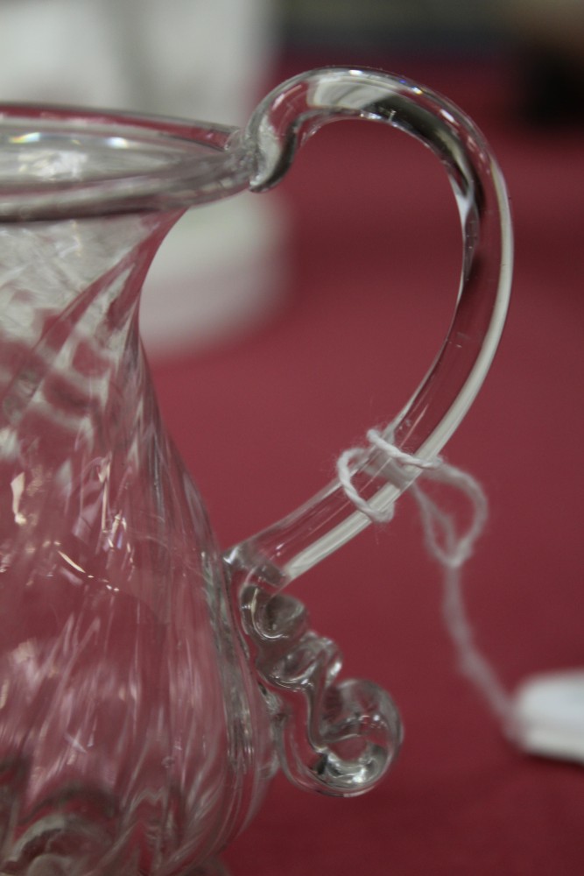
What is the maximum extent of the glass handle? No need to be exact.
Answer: Along its longest axis, the glass handle measures 7 cm.
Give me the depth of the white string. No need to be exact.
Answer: From where the picture was taken, the white string is about 18 cm away.
